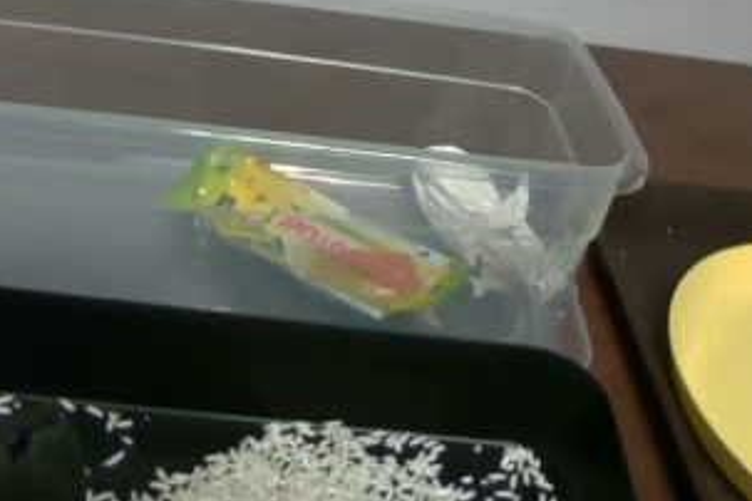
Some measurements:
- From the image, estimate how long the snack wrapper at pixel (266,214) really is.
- 10 cm
